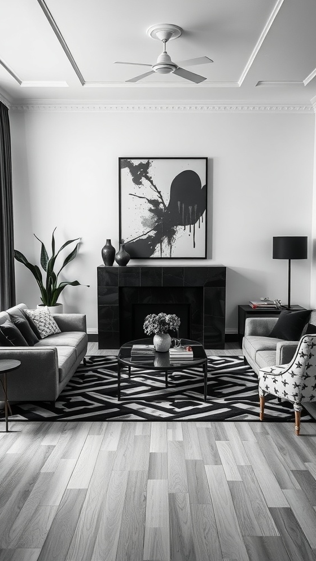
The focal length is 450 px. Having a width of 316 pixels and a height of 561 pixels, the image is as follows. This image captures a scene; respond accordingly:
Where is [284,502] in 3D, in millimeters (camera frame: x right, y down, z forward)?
(659, 1156, 2373)

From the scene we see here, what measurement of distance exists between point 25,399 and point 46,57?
3176mm

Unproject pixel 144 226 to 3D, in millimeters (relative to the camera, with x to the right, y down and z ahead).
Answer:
(-181, -708, 5937)

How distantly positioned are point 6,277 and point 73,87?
7.73 ft

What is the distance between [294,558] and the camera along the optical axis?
195 cm

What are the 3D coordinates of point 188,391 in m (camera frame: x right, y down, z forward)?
(0.28, 1.01, 4.16)

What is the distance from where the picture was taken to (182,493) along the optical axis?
247cm

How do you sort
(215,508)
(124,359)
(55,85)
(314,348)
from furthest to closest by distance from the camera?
1. (55,85)
2. (124,359)
3. (314,348)
4. (215,508)

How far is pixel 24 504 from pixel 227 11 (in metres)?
3.65

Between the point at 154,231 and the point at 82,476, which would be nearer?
the point at 82,476

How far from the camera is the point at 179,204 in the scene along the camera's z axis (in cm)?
591

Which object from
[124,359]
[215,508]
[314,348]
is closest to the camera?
[215,508]

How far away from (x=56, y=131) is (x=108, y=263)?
186 cm

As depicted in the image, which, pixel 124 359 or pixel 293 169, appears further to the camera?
pixel 293 169

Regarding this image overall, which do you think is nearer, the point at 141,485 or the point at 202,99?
the point at 141,485

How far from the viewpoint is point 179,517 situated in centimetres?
225

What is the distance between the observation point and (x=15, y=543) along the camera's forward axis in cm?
206

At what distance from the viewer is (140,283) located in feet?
18.5

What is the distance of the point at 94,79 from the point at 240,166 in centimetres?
212

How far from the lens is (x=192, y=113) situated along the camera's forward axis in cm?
586

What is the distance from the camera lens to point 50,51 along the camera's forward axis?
165 inches

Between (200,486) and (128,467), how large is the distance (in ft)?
1.53

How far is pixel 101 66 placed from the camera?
4627 mm
